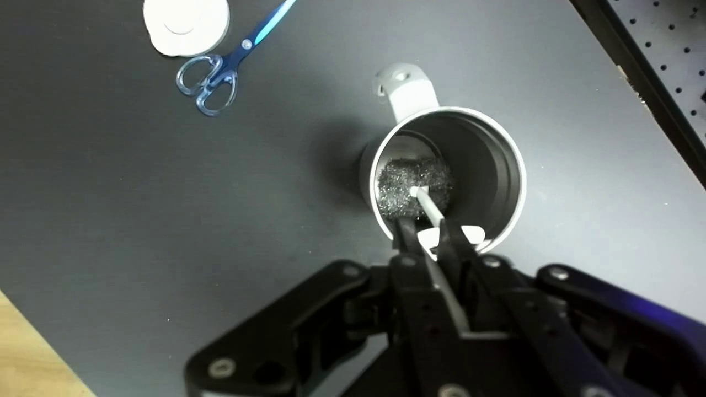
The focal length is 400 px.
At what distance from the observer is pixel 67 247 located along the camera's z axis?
46.0 centimetres

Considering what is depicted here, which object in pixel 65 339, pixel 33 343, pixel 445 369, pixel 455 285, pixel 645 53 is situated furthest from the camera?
pixel 33 343

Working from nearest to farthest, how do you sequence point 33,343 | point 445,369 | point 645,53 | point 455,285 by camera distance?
point 445,369, point 455,285, point 645,53, point 33,343

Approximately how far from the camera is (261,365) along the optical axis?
8.5cm

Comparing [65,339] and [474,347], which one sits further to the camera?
[65,339]

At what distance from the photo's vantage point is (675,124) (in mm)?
452

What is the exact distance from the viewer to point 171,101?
17.43 inches

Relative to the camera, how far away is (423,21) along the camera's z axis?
1.427 ft

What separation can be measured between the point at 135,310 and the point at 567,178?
514mm

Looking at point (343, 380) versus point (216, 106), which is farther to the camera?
point (343, 380)

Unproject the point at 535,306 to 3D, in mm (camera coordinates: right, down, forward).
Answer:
(44, 26, 98)

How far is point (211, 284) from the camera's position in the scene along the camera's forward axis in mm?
464

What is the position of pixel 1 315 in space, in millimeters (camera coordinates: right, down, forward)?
(-1087, 354, 1248)

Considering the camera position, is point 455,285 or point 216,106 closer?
point 455,285

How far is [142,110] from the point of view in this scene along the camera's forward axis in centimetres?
44.4

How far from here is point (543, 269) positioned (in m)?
0.126

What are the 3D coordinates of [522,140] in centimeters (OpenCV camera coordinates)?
(18.5, -6.7, 44.9)

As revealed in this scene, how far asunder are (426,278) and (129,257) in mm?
443

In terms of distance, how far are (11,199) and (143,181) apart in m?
0.151

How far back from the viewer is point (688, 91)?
438 millimetres

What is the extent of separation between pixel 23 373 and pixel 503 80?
160.6 cm

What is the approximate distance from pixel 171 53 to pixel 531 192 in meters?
0.421

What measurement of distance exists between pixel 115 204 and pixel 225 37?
0.222m
